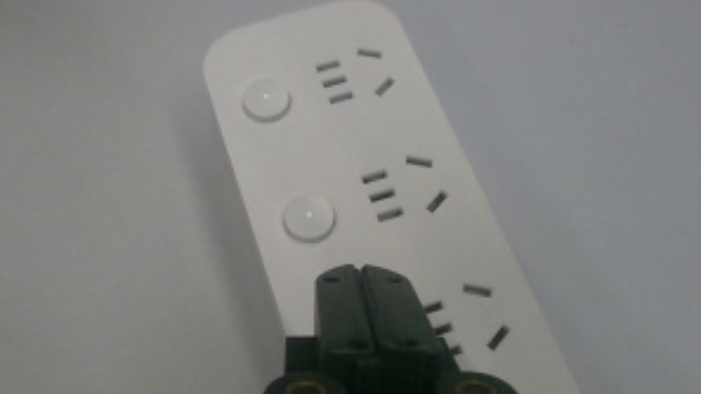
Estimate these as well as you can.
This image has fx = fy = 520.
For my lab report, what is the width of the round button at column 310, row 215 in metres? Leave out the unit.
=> 0.014
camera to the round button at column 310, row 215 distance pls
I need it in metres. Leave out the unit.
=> 0.146
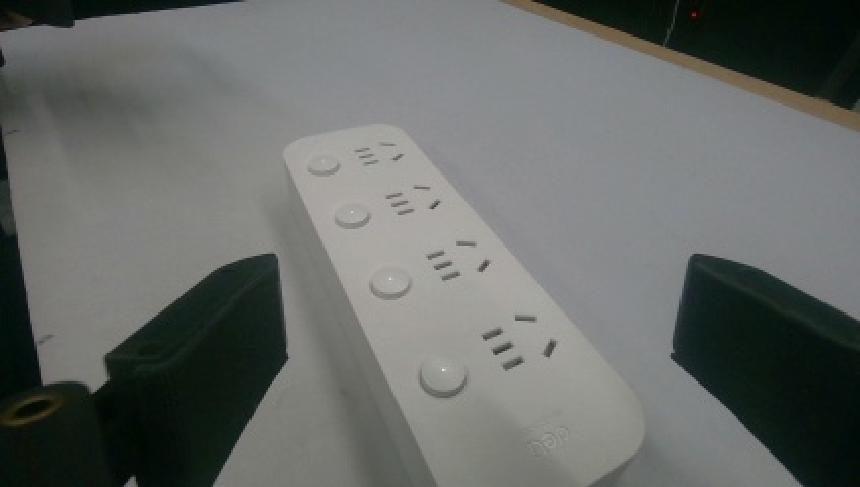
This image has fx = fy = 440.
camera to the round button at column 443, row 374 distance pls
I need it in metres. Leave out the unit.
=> 0.136
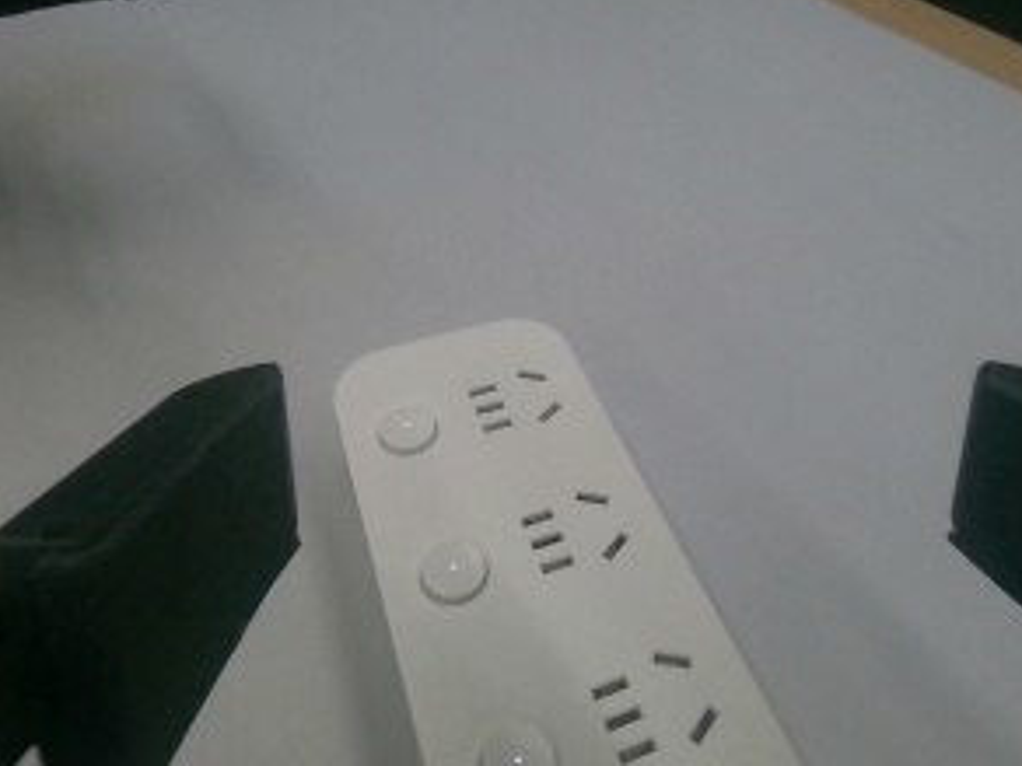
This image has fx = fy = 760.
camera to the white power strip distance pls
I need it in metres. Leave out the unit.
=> 0.158
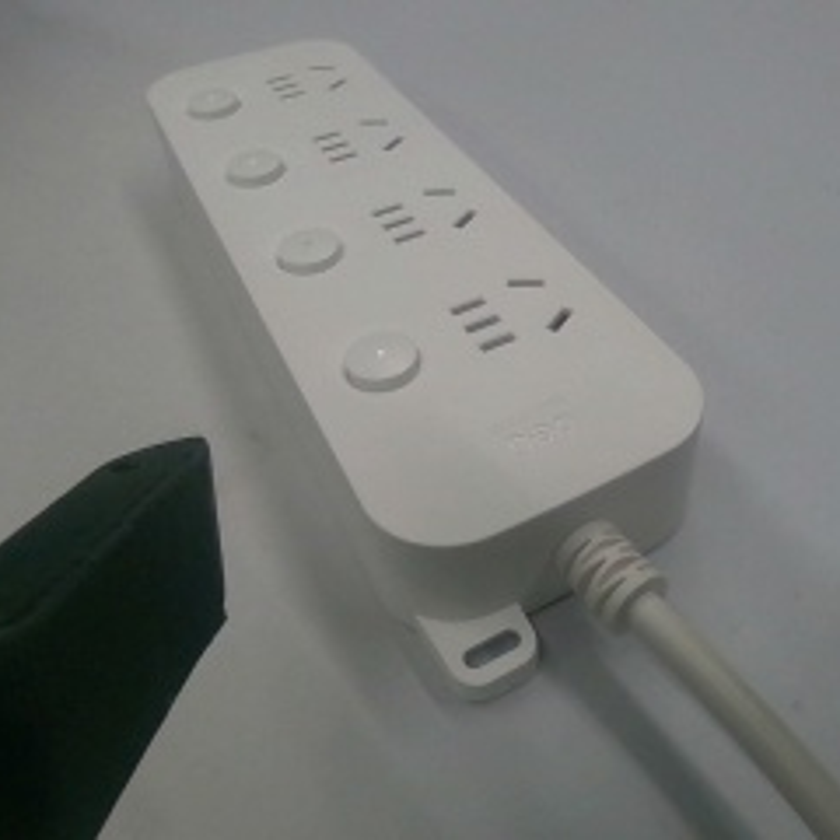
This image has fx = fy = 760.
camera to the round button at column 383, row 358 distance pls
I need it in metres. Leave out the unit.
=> 0.147
